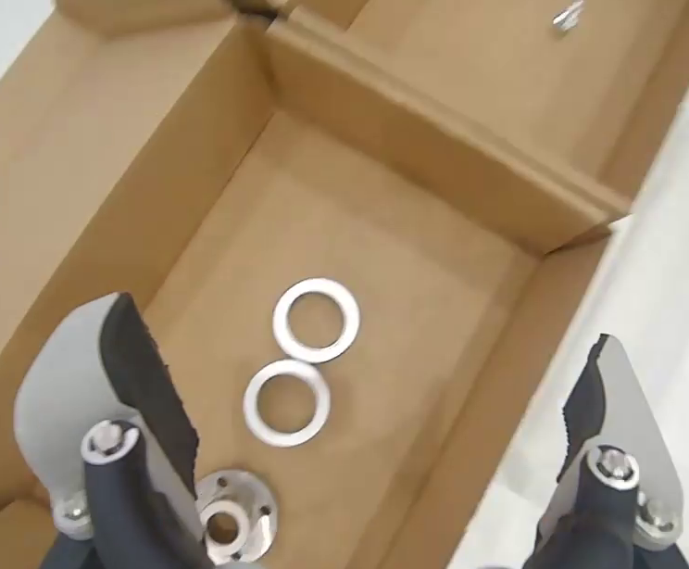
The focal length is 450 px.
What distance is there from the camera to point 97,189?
22.7 centimetres

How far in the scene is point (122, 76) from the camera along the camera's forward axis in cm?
25.5

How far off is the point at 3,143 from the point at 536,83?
0.412 m

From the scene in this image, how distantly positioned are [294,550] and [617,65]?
0.395 metres

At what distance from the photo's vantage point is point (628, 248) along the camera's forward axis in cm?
29.3

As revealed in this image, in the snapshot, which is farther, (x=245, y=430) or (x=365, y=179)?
(x=365, y=179)

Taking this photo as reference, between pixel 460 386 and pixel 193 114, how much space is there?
220mm

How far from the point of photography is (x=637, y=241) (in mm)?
294

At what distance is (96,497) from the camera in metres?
0.071

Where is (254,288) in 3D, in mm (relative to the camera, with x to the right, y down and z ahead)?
(-56, 3, 281)

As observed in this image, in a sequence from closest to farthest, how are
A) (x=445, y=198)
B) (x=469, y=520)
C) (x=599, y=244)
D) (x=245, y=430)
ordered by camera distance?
1. (x=469, y=520)
2. (x=599, y=244)
3. (x=245, y=430)
4. (x=445, y=198)

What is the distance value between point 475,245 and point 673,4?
25.5cm

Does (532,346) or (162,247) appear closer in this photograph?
(532,346)

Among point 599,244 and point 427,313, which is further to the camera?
point 427,313

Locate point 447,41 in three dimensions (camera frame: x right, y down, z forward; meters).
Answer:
(0.073, -0.172, 0.317)

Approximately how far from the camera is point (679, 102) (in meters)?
0.244

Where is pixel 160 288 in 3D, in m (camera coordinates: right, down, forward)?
(-0.115, 0.003, 0.281)

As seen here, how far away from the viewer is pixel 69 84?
362 millimetres

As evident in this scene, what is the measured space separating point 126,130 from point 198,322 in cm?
11.4

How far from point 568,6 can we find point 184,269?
33.2cm

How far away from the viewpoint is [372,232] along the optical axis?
0.944 ft

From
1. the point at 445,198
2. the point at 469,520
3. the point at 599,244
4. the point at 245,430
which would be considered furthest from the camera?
the point at 445,198

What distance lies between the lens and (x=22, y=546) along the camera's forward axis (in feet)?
0.720
